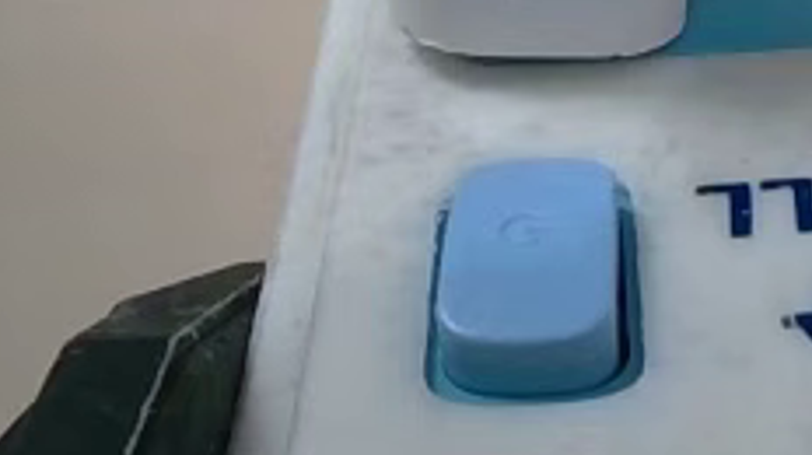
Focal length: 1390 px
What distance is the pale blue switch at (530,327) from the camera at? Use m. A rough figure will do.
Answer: Approximately 0.07 metres
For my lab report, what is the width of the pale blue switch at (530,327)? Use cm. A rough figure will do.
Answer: Approximately 1 centimetre
